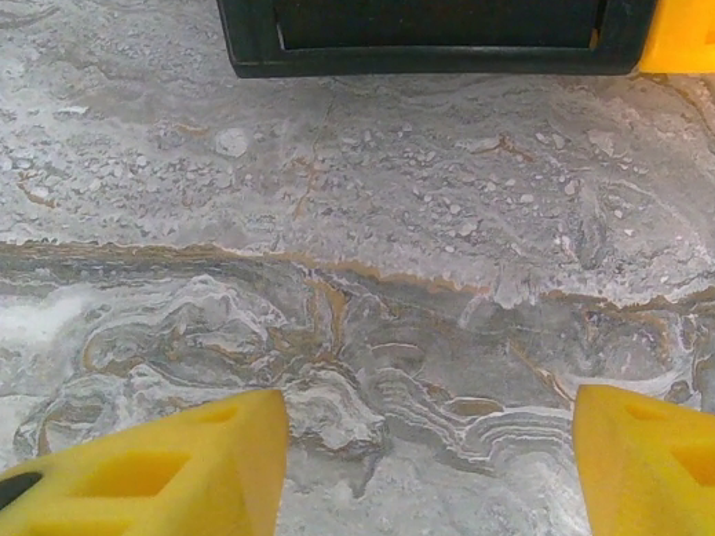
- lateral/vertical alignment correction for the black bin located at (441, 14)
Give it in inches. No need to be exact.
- 0 in right; 2 in up
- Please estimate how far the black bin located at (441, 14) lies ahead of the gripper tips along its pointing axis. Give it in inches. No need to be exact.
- 4 in
